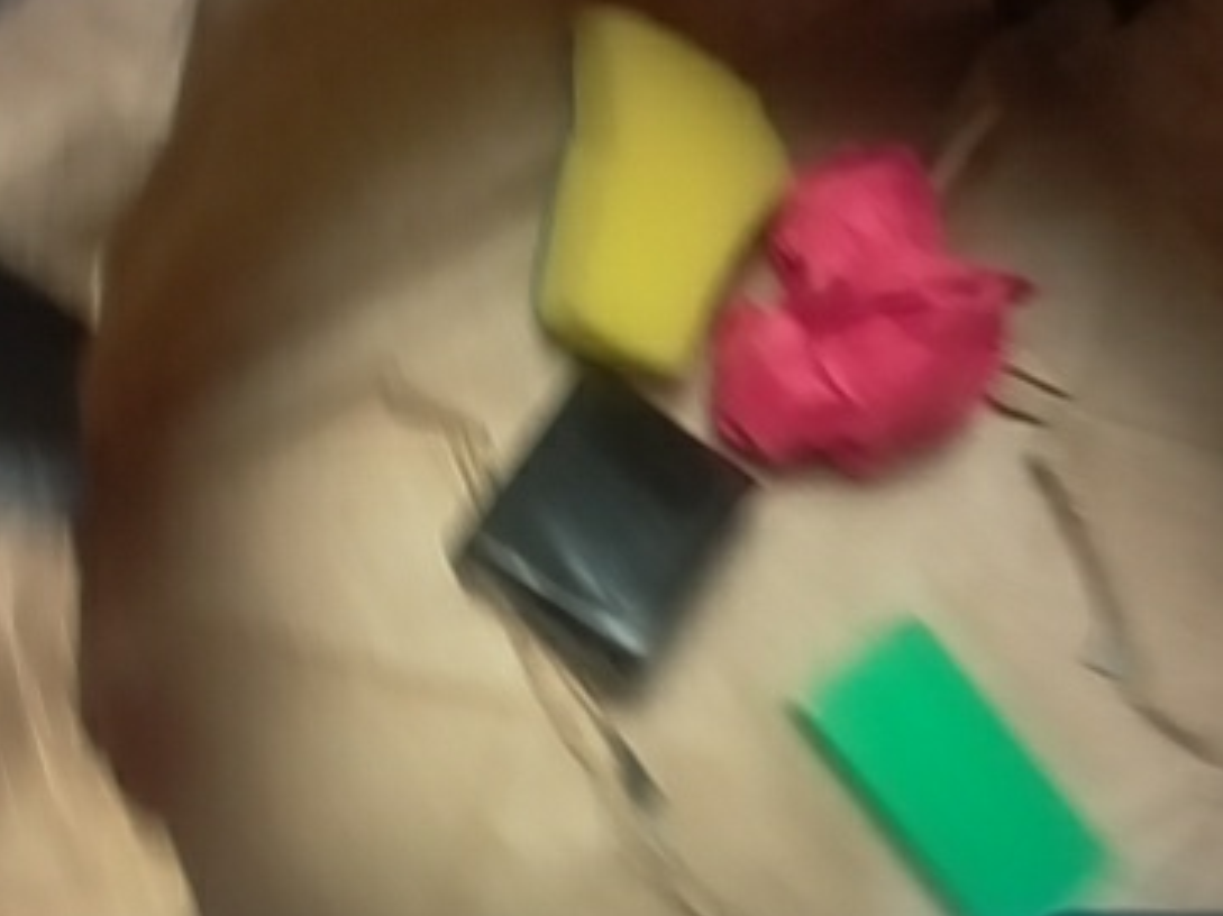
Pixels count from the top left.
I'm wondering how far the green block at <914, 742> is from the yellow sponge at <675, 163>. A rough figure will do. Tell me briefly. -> Best guess: 12 cm.
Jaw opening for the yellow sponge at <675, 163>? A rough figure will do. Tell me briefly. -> roughly 4 cm
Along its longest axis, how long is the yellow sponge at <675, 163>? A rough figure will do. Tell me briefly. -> Around 6 cm long.
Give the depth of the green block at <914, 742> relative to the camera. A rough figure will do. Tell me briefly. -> Estimated at 21 cm.
